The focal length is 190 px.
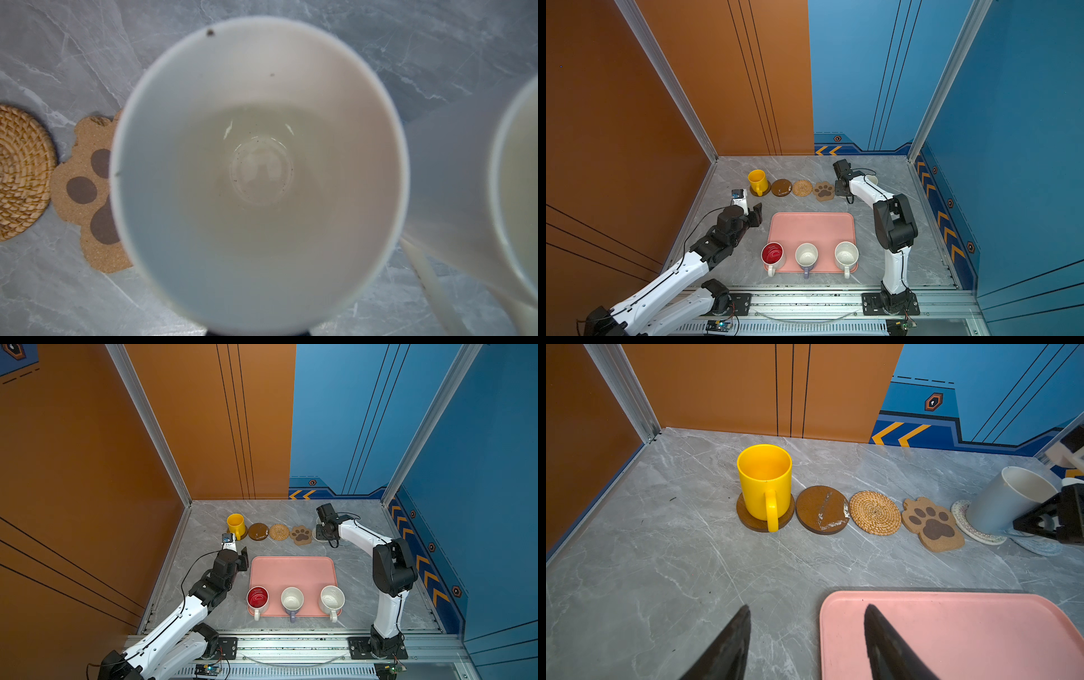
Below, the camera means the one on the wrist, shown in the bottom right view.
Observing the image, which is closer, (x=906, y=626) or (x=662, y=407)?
(x=906, y=626)

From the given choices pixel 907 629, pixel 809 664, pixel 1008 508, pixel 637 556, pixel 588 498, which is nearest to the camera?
pixel 809 664

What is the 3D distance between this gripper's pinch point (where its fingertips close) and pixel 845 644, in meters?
0.196

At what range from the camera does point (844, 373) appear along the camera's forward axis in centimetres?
44.5

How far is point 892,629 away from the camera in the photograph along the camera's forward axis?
0.075 metres

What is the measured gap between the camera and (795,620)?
0.259m

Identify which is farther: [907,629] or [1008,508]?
[1008,508]

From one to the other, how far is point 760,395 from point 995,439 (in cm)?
71.1

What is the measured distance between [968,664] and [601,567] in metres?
0.522

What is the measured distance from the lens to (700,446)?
465 millimetres

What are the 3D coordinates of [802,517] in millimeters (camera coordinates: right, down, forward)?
(-11, 15, 350)

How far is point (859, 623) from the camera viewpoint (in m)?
0.262

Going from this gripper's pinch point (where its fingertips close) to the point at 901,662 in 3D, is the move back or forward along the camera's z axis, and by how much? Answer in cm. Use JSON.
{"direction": "back", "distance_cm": 3.3}

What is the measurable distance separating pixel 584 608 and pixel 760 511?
0.816 ft

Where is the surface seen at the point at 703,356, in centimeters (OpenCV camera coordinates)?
(-22.7, -31.2, 41.3)

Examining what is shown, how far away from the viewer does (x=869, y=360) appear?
428 millimetres

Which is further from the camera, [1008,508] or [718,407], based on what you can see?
[718,407]

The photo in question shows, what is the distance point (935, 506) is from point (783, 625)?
379mm

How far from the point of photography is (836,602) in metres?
0.275

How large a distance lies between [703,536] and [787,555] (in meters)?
0.146

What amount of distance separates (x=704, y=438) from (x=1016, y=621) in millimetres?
693

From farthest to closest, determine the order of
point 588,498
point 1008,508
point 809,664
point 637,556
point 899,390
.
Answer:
point 899,390 > point 588,498 > point 1008,508 > point 637,556 > point 809,664

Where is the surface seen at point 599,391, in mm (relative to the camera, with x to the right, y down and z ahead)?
(-433, -226, 392)

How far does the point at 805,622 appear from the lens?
0.259 meters

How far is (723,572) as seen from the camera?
28.8 centimetres

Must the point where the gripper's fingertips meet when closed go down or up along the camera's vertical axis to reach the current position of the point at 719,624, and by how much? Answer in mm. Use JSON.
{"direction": "down", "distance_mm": 91}

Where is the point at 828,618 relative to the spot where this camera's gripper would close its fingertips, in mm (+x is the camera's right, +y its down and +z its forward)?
(29, 91, 167)
